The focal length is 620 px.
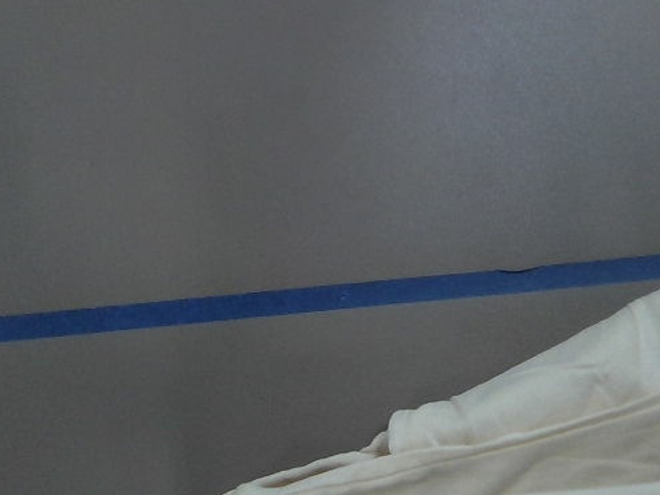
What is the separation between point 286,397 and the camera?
9.50 inches

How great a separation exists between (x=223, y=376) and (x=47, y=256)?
8.7 centimetres

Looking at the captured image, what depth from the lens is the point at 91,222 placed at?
0.832 ft

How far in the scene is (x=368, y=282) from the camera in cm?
25.4

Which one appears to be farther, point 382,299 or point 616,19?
point 616,19

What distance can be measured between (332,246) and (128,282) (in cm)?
8.4

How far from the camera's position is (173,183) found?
259 millimetres

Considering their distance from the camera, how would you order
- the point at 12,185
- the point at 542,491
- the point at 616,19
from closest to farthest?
1. the point at 542,491
2. the point at 12,185
3. the point at 616,19

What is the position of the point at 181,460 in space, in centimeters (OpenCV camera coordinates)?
(-5.6, 8.1, 23.4)

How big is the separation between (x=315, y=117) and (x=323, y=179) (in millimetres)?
28

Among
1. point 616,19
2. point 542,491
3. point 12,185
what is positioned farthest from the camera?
point 616,19

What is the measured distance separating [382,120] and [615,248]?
4.34 inches

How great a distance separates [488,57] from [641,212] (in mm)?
93

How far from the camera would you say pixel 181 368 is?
0.794 ft

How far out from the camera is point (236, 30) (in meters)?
0.28

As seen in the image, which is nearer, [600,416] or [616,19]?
[600,416]

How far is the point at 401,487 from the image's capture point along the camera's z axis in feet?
0.74

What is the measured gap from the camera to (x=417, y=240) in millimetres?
259

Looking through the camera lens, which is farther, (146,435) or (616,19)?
(616,19)

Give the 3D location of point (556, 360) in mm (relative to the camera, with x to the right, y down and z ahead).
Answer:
(86, 43, 239)

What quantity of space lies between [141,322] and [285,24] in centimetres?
14.4

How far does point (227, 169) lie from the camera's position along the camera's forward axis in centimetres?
26.2

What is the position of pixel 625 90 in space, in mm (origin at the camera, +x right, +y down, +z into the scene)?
(130, -69, 279)
